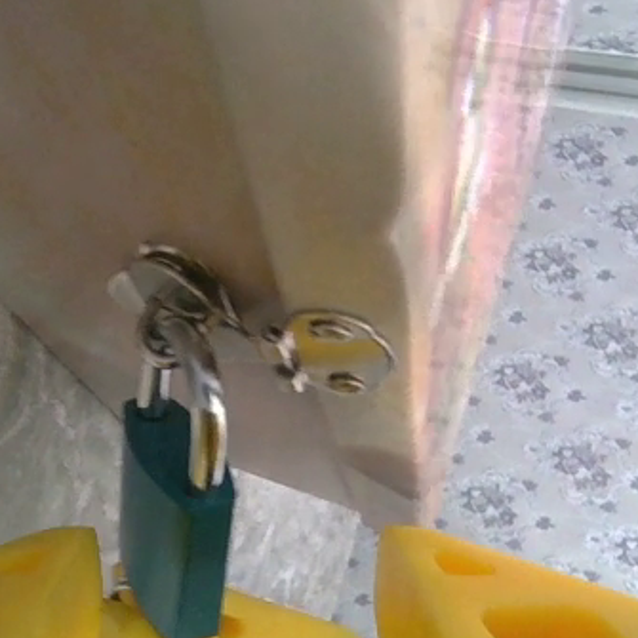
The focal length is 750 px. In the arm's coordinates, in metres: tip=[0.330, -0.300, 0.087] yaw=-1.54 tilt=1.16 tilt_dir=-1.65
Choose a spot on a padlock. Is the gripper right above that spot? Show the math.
Padlock: at (176, 524)
Going straight down, the gripper lands at: (170, 543)
Offset right in the picture ≈ -0.003 m
Offset up in the picture ≈ 0.008 m
Picture right, in the arm's axes = (cos(yaw), sin(yaw)) = (cos(-1.54), sin(-1.54)) = (0.031, -1.000)
Picture up, in the arm's axes = (-sin(yaw), cos(yaw)) = (1.000, 0.031)
Move = offset right × picture right + offset up × picture up = -0.003 × (0.031, -1.000) + 0.008 × (1.000, 0.031) = (0.008, 0.003) m
New position = tip + move = (0.330, -0.300) + (0.008, 0.003) = (0.338, -0.297) m
Length of the move = √(0.008² + 0.003²) = 0.009 m
Lined up (within 0.02 m)? 0.009 < 0.02, so yes
